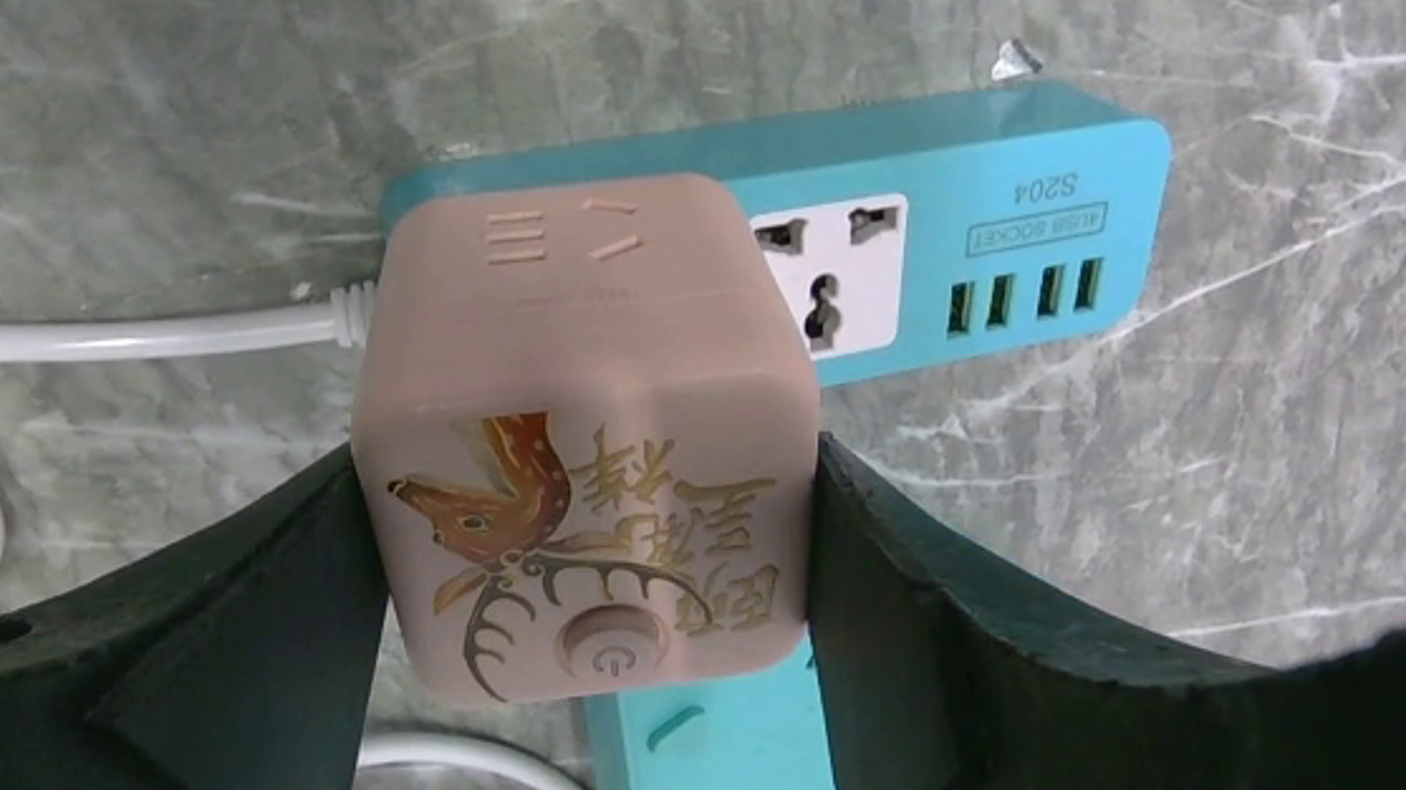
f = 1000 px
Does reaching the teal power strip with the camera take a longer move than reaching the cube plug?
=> yes
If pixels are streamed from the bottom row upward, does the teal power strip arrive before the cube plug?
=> no
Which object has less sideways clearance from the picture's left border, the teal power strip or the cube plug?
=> the cube plug
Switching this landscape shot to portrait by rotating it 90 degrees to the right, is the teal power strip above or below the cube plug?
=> below
